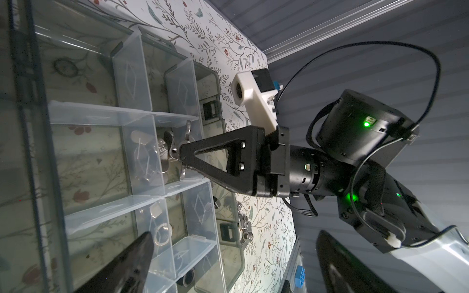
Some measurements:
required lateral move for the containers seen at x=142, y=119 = left
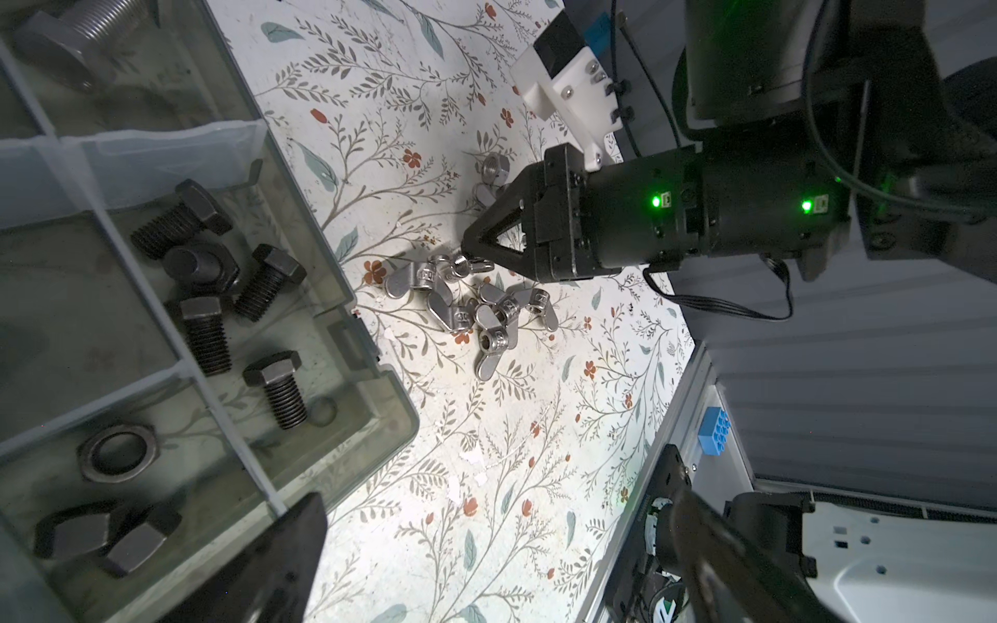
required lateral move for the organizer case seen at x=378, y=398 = left
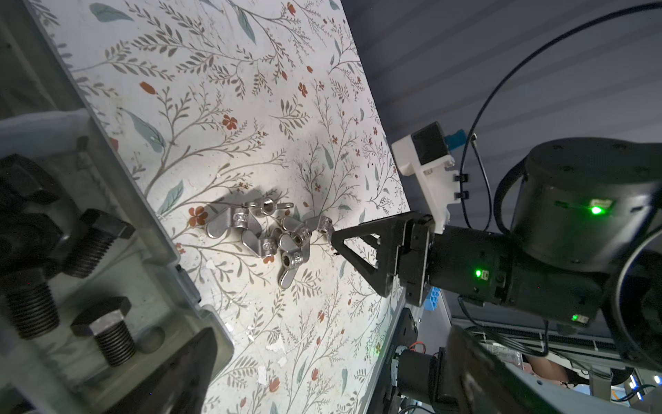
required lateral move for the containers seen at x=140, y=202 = left
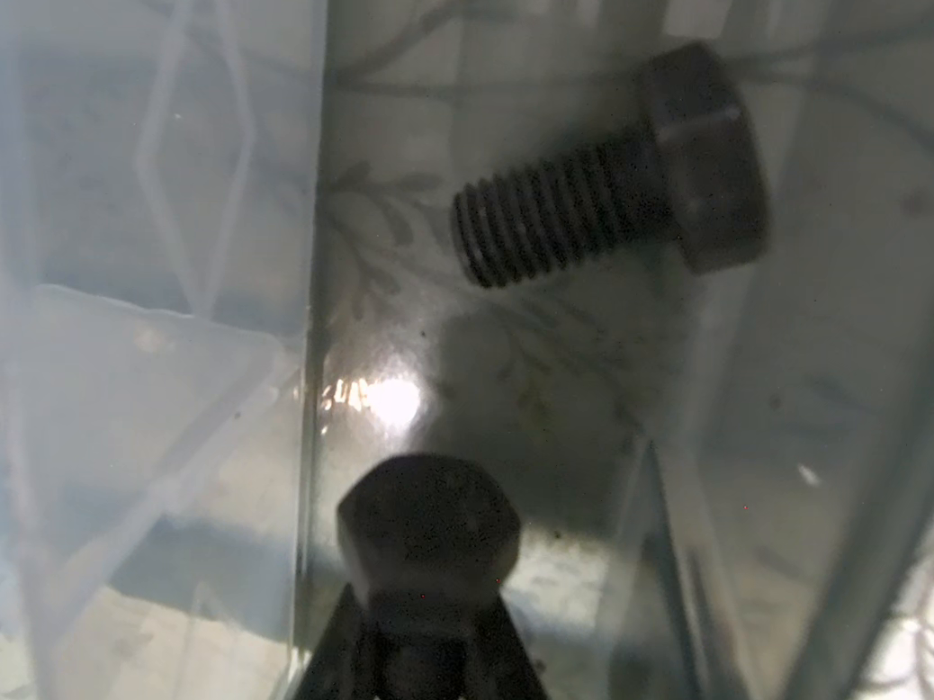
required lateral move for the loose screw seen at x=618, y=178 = right
